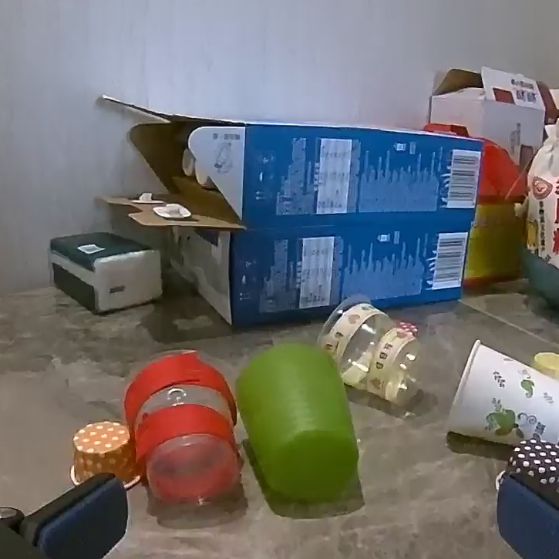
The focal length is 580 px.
Query: Please, the length of the green plastic cup at 291,392? (in cm) A rough figure will do.
Result: approximately 10 cm
Query: How much jaw opening does the green plastic cup at 291,392 require? (in cm) A rough figure will do.
Result: approximately 6 cm
Query: Estimate depth: the green plastic cup at 291,392. (in cm) A rough figure will do.
Result: approximately 34 cm
Query: What distance is there between the green plastic cup at 291,392 and the paper cup at 505,403? (in cm) A rough figure will do.
Result: approximately 15 cm
Query: Find the distance between the paper cup at 505,403 and the camera. (in cm) A rough figure will do.
Result: approximately 37 cm
